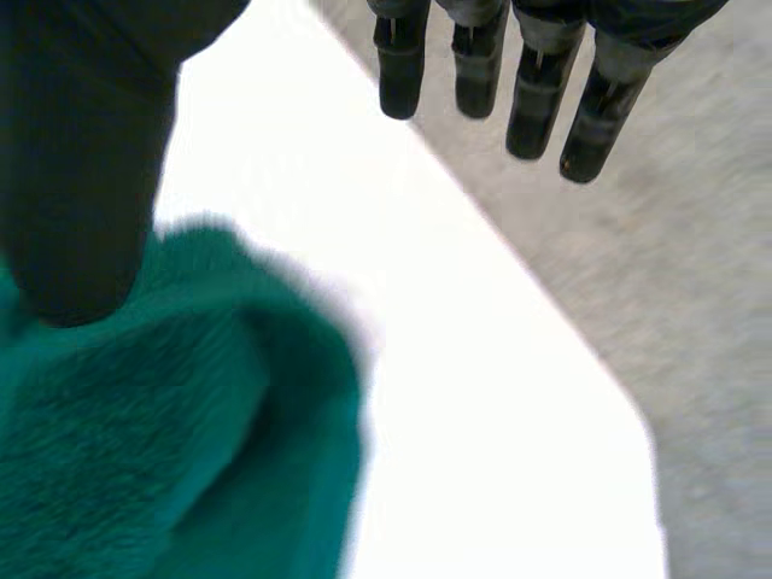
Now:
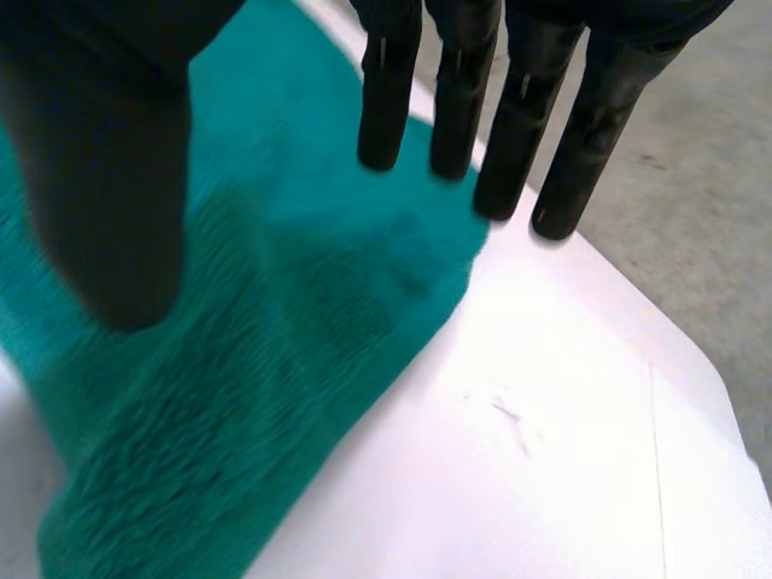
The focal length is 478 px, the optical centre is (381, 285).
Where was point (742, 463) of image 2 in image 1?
[651, 529]
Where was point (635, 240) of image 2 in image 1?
[587, 296]
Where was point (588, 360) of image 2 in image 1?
[512, 416]
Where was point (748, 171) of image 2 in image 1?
[697, 248]
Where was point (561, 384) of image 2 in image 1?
[478, 440]
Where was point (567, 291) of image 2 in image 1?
[508, 343]
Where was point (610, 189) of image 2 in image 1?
[571, 245]
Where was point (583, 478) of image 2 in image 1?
[478, 537]
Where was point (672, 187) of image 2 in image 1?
[627, 252]
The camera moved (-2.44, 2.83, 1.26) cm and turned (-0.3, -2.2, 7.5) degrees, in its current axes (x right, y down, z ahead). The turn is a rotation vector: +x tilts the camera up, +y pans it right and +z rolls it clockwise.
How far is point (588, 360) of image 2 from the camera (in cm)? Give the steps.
Match in image 1: (512, 416)
Lens distortion: small
With the camera's turn undone = (512, 416) rotated by (0.3, 2.2, -7.5) degrees = (548, 395)
Disparity in x = 548 − 588 = -40 px
Pixels from centre = 548 − 381 = 167 px
Depth = (focal length × move right − pixels from centre × move ahead) / disparity = (478 × (-2.44) − 167 × 1.26) / (-40) = (-1166.32 − 210.42) / (-40) = -1376.74 / (-40) = 34.4 cm
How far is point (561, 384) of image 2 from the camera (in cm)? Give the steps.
Match in image 1: (478, 440)
Lens distortion: small
With the camera's turn undone = (478, 440) rotated by (0.3, 2.2, -7.5) degrees = (517, 423)
Disparity in x = 517 − 561 = -44 px
Pixels from centre = 517 − 381 = 136 px
Depth = (focal length × move right − pixels from centre × move ahead) / disparity = (478 × (-2.44) − 136 × 1.26) / (-44) = (-1166.32 − 171.36) / (-44) = -1337.68 / (-44) = 30.4 cm
